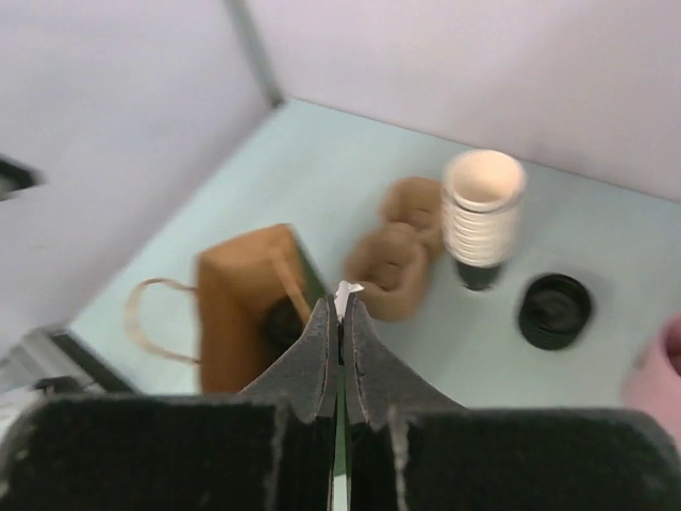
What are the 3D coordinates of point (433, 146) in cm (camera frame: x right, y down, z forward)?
(18.5, -21.7, 90.9)

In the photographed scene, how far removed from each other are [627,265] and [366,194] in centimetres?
44.9

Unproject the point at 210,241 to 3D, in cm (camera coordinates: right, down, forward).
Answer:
(-25.4, -2.8, 89.8)

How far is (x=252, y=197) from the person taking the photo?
94.2 cm

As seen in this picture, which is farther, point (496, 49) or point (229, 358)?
point (496, 49)

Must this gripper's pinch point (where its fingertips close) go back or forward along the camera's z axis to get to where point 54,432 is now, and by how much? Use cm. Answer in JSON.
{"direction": "back", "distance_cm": 11.7}

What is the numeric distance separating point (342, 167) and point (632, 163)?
0.510 metres

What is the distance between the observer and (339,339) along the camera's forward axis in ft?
0.351

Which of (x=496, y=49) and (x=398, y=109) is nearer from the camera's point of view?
(x=496, y=49)

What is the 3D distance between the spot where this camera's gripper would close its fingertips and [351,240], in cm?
67.3

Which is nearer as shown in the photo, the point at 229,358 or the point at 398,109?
the point at 229,358

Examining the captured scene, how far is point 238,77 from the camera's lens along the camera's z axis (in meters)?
1.047

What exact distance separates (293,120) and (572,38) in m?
0.612

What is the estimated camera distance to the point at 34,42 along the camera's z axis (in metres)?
0.710

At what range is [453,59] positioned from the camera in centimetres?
76.5

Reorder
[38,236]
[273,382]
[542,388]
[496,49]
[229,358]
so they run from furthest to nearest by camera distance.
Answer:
[38,236], [496,49], [542,388], [229,358], [273,382]

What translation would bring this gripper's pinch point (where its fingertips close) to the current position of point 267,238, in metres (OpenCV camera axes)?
(-0.084, -0.036, 0.377)

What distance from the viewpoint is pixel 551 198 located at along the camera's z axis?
0.775 meters

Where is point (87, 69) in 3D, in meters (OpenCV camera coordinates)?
(-0.434, -0.319, 0.786)

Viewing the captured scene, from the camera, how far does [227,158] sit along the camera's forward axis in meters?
1.108

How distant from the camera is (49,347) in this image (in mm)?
839

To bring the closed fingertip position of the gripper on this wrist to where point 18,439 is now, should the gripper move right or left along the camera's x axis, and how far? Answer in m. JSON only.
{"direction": "left", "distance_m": 0.023}

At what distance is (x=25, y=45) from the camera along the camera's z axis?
0.702 m

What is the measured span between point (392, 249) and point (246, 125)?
0.623 meters

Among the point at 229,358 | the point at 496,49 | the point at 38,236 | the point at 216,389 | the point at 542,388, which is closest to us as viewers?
the point at 216,389

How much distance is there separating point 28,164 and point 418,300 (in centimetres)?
68.3

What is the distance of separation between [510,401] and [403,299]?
196 mm
